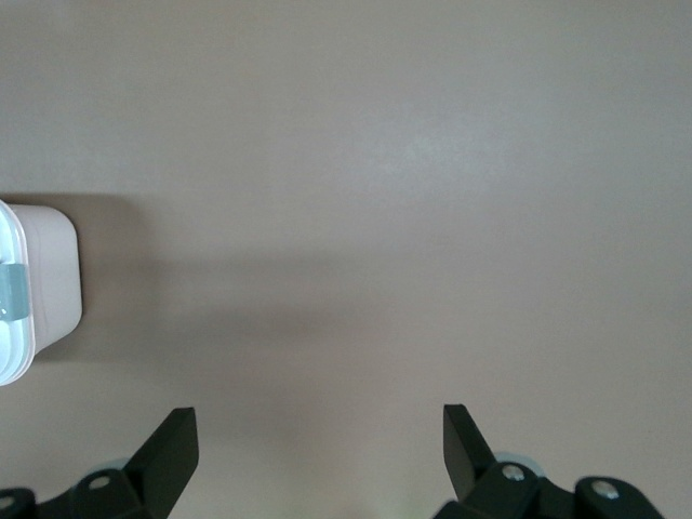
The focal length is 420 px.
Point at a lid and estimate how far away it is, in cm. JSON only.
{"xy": [17, 341], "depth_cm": 48.7}
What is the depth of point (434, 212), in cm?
59.5
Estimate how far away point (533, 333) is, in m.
0.62
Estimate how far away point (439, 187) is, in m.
0.59
